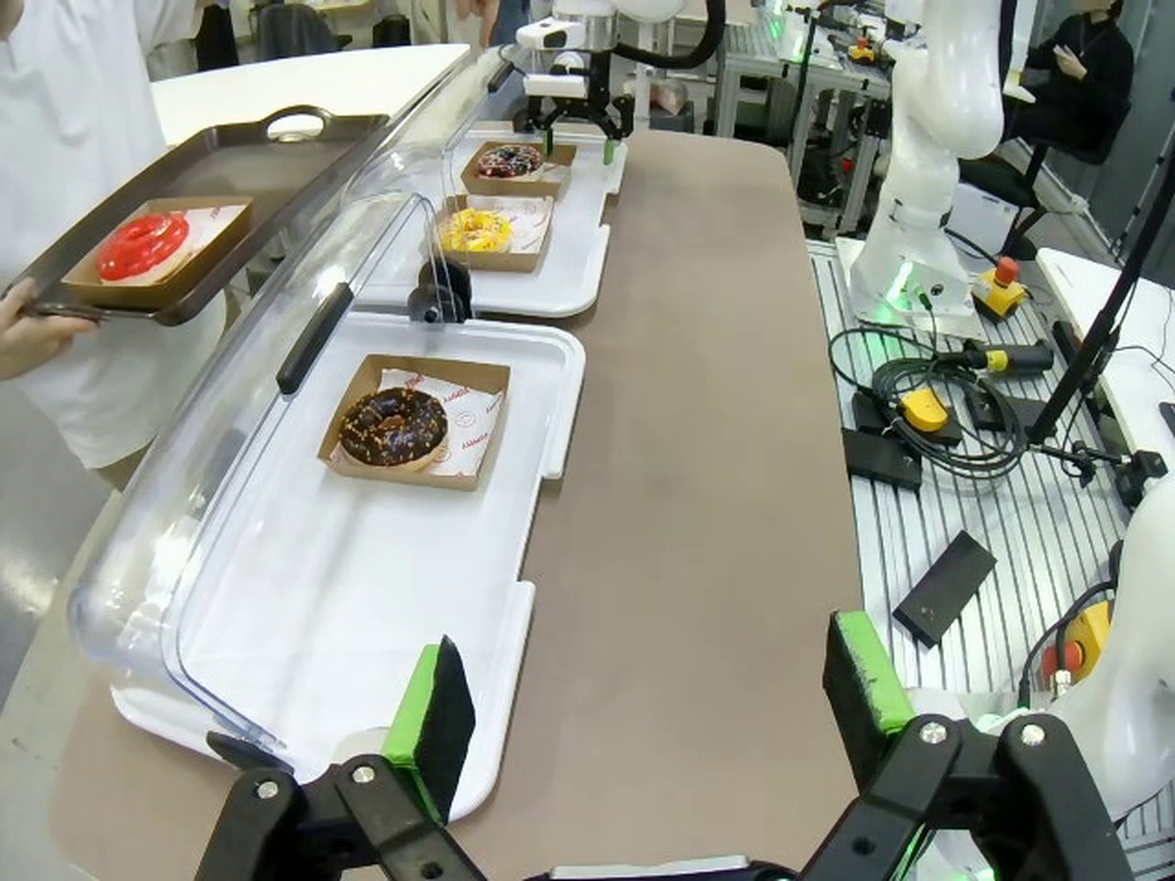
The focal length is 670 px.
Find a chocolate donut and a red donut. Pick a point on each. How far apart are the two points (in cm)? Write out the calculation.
Chocolate donut: at (397, 426), depth ~ 55.1 cm
Red donut: at (144, 248), depth ~ 45.1 cm
Offset in the image plane ~ 25.5 cm
Depth offset = 55.1 - 45.1 = 10.0 cm
Total distance = sqrt(offset in the image plane**2 + depth offset**2) = sqrt(25.5**2 + 10.0**2) = 27.4 cm
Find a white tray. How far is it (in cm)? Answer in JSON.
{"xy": [327, 577], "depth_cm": 48.4}
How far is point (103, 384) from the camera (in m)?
0.60
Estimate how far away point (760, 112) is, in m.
2.79
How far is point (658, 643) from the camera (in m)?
0.46
